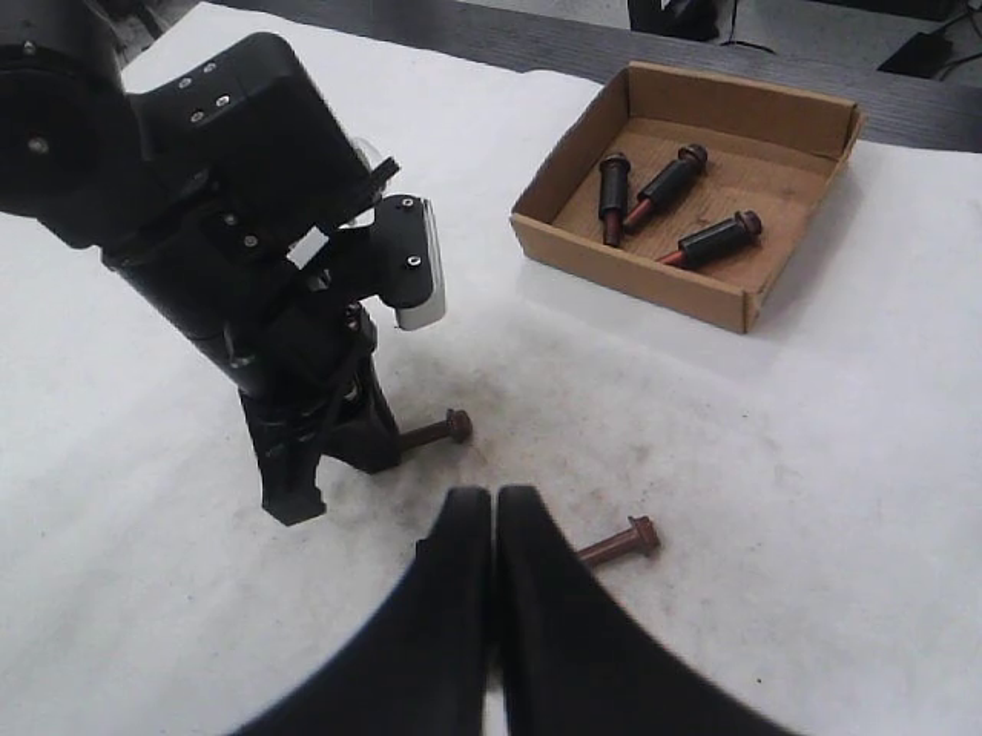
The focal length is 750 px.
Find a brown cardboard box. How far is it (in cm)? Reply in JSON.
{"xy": [778, 141], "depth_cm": 49.2}
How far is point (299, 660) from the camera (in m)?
0.382
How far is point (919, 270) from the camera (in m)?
0.419
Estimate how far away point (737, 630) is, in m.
0.341
